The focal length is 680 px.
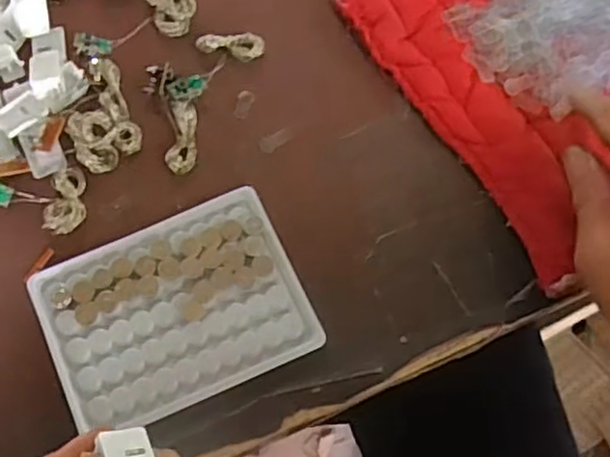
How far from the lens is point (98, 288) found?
1.112 ft

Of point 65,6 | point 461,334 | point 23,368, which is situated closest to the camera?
point 23,368

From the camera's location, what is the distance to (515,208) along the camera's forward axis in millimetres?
378

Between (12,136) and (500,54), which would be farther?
(500,54)

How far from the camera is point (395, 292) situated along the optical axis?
36.3 cm

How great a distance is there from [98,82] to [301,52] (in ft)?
0.393

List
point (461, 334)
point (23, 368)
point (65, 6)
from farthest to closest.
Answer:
point (65, 6)
point (461, 334)
point (23, 368)

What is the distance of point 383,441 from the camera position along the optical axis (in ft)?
1.794

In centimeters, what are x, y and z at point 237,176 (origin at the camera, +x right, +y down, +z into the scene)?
(-3.8, -2.9, 37.9)

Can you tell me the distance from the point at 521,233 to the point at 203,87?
190 millimetres

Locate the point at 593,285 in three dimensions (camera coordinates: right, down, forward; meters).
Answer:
(0.131, 0.027, 0.333)

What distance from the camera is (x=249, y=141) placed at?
38.7 centimetres

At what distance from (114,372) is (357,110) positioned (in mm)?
198

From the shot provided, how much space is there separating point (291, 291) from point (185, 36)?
6.56 inches

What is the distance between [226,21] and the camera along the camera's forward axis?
40.7 centimetres

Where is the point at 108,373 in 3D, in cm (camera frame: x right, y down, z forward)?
(-9.9, 7.3, 33.3)

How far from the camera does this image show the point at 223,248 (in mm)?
355

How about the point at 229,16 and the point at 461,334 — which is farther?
the point at 229,16

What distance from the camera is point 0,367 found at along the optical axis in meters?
0.328

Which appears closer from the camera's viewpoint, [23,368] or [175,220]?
[23,368]

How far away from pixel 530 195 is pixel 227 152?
0.537 feet

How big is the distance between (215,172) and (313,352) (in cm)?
11.4

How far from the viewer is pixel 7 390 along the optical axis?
0.325 metres
